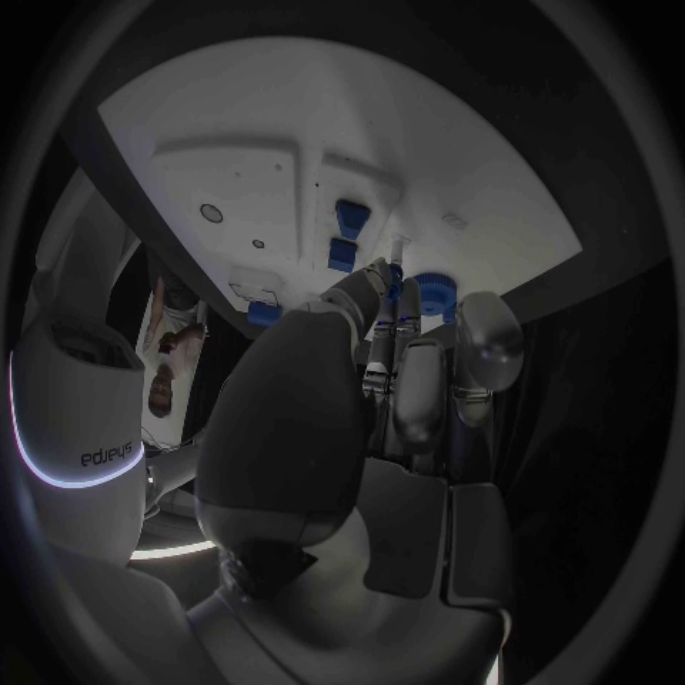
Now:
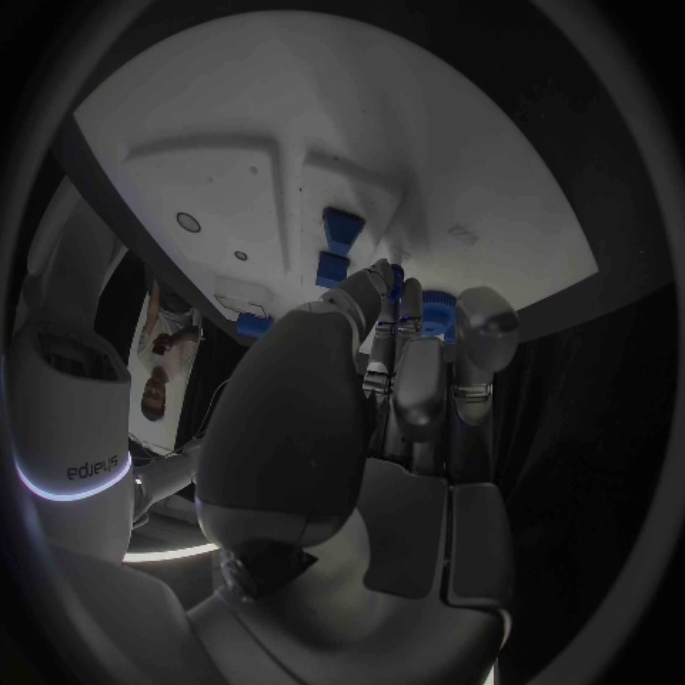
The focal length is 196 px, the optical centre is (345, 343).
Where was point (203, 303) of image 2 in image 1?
[214, 295]
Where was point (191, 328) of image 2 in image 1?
[196, 326]
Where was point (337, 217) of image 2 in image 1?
[348, 207]
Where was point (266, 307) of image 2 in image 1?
[277, 294]
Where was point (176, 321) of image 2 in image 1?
[180, 319]
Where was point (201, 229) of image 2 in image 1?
[224, 219]
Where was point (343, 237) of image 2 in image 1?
[352, 224]
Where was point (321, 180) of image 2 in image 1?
[336, 177]
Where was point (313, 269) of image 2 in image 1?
[324, 254]
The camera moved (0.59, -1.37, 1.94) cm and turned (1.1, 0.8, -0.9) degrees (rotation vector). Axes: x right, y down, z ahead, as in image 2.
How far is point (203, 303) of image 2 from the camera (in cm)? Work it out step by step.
In image 1: (214, 295)
Lens distortion: too large to triangulate
Depth: about 32.5 cm
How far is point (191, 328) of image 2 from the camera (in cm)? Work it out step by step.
In image 1: (196, 326)
Lens distortion: too large to triangulate
Depth: about 110.4 cm
